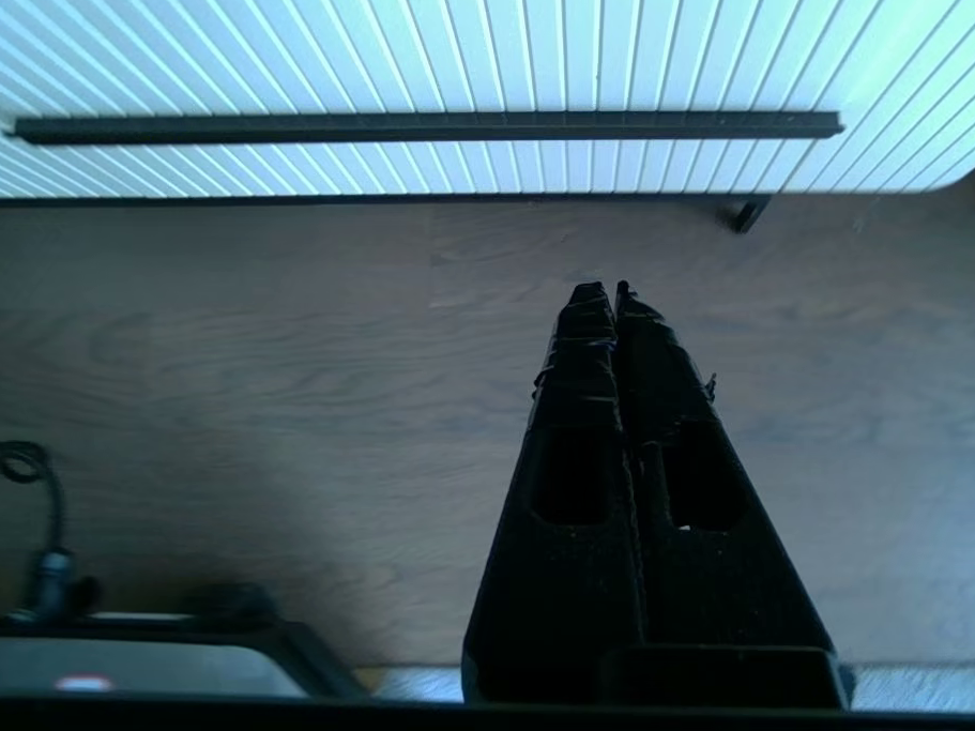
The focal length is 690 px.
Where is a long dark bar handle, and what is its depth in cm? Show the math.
Pixel: (427, 128)
Edge pixels: (10, 132), (840, 123)
Size in the image = sqrt((840 - 10)**2 + (132 - 123)**2) = 830 px
Real size ~ 59.2 cm
Depth = focal length * real size / size in the image = 690 * 59.2 / 830 = 49.2 cm
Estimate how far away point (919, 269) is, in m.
0.72
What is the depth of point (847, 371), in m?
0.71
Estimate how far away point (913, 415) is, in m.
0.69
